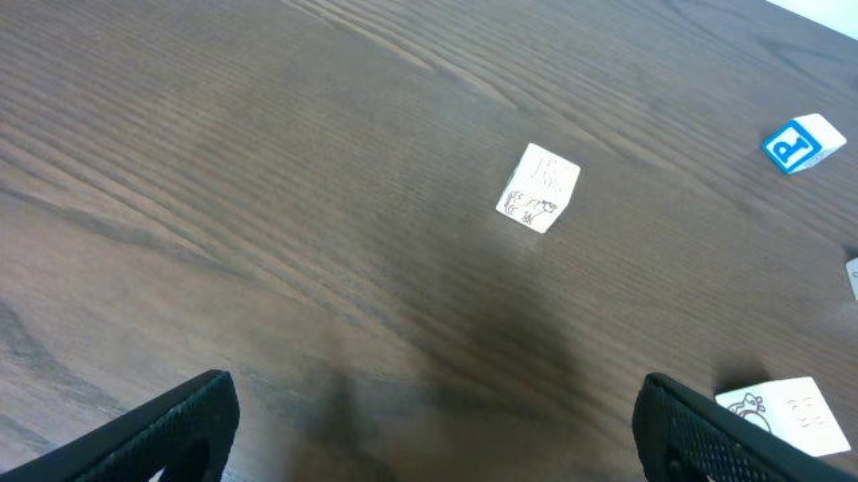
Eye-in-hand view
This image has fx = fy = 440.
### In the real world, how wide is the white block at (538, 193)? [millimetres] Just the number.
31

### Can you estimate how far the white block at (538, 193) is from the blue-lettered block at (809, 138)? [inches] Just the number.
9.0

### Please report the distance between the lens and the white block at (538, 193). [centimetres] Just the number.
21.7

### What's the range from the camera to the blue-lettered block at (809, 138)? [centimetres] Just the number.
29.9

